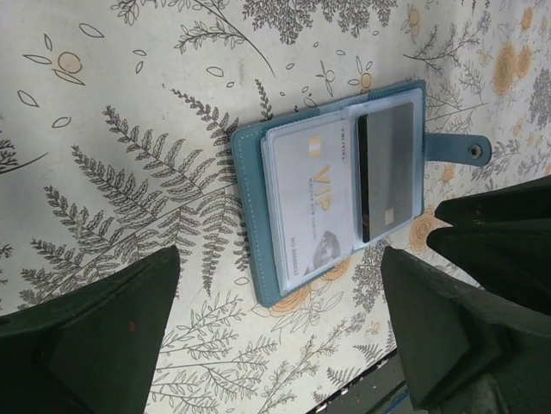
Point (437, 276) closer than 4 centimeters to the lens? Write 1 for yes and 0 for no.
0
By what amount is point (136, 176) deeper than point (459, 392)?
around 7.5 centimeters
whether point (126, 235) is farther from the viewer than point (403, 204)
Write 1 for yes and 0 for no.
0
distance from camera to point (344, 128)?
around 21.0 centimeters
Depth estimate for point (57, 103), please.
around 13.6 centimeters
